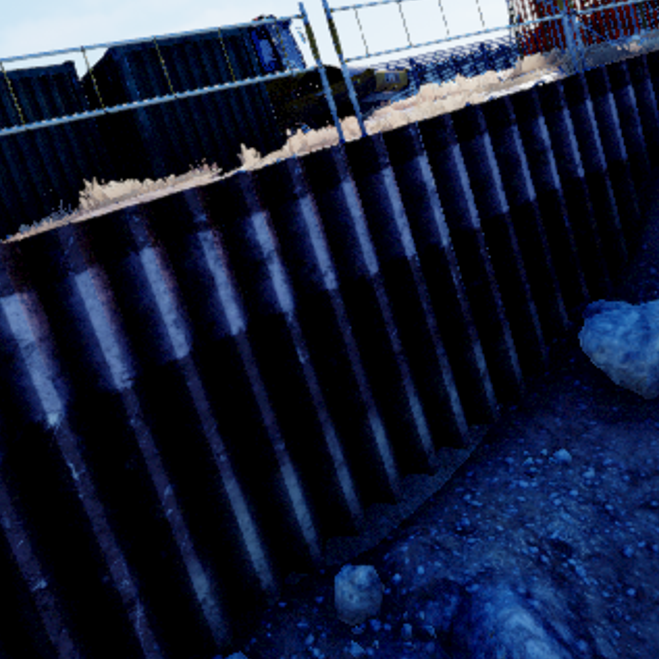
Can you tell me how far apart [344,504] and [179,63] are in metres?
7.93

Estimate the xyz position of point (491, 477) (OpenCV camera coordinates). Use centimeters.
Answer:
(157, 140, 653)

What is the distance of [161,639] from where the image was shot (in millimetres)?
5263

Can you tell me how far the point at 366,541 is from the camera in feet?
20.3

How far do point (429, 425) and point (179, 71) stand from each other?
24.1ft

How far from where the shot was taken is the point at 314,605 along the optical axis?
18.6 feet

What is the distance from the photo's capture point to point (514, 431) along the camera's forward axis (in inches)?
276

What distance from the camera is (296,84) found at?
1607 centimetres

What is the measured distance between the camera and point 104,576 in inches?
197

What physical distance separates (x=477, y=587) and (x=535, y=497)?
46.7 inches

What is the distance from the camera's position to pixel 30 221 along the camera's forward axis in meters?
9.93

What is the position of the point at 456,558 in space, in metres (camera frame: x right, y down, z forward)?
(1.05, 1.87, 5.64)

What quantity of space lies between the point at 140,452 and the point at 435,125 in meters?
4.27

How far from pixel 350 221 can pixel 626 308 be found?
3.11 metres

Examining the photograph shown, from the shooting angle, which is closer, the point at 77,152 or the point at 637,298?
the point at 637,298

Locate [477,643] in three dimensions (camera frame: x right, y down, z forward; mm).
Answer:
(1076, 2258, 5009)

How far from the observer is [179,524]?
17.3 feet

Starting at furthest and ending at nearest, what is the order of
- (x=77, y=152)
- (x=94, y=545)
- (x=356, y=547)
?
(x=77, y=152), (x=356, y=547), (x=94, y=545)

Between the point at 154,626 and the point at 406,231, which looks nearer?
the point at 154,626

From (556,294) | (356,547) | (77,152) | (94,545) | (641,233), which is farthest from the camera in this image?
(77,152)

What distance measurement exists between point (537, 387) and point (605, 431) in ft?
3.40

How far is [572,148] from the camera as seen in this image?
792 cm

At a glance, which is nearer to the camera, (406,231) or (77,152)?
(406,231)
